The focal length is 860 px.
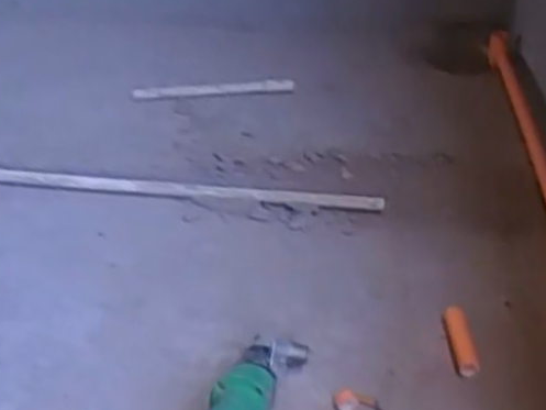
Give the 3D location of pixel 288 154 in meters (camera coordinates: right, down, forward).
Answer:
(0.027, -0.085, 1.477)

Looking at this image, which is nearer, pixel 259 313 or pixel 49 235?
pixel 259 313

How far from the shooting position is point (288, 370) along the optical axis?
104.3 centimetres

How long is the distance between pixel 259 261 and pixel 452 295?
27.9cm

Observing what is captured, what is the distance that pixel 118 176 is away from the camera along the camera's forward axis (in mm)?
1410

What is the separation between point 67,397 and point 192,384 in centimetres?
15.0

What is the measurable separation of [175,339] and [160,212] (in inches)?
11.11

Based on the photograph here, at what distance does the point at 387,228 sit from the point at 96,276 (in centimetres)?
43.9

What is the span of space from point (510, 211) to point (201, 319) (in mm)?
520

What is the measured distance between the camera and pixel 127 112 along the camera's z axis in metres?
1.63

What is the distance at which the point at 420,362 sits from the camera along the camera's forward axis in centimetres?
106.4

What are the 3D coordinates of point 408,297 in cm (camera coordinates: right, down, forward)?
(18.4, 12.6, 115.5)

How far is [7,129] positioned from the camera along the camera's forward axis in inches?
62.98

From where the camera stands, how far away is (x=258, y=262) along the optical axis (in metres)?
1.24

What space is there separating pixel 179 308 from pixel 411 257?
338 mm

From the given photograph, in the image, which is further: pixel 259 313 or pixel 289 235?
pixel 289 235

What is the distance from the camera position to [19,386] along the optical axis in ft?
3.47

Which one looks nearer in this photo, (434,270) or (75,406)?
(75,406)

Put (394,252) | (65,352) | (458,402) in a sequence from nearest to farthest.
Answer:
(458,402) < (65,352) < (394,252)

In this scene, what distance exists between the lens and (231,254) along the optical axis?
1.26 m

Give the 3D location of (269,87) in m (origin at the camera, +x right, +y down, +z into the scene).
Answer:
(-0.004, -0.224, 1.688)

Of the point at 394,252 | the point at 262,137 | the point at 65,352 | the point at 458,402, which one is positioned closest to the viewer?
the point at 458,402

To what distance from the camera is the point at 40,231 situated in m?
1.30
